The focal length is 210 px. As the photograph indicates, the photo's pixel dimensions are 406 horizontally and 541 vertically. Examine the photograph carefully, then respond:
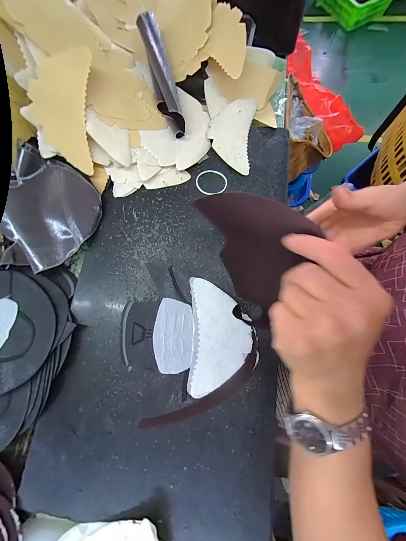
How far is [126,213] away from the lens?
33.9 cm

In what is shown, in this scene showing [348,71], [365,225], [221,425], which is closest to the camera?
[365,225]

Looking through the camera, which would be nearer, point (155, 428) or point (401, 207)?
point (401, 207)

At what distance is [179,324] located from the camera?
0.924 feet

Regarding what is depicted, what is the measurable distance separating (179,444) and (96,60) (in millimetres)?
530

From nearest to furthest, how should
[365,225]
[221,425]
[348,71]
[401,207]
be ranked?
1. [401,207]
2. [365,225]
3. [221,425]
4. [348,71]

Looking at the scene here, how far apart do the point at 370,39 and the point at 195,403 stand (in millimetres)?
2388

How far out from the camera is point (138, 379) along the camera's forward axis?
274mm

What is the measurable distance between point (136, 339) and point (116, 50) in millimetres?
427

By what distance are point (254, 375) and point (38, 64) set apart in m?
0.487

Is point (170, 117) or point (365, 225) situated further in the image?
point (170, 117)

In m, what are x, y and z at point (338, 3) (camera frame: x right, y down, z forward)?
(0.903, -1.759, 1.415)

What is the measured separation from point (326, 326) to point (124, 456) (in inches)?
11.38

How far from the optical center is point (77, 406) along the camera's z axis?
0.880 feet

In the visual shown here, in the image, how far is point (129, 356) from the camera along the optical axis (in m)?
0.276

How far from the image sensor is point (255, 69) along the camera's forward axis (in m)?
0.365

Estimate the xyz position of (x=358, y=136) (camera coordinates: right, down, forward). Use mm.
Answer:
(439, -376, 582)

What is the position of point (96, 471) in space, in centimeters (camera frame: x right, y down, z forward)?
(-12.8, 24.3, 24.2)

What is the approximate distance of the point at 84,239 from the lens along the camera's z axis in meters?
0.320

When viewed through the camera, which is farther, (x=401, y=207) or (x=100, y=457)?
(x=100, y=457)

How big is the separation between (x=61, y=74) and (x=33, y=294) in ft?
0.981

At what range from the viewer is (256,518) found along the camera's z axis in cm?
21.8

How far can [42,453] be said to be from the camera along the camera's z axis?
0.839 feet
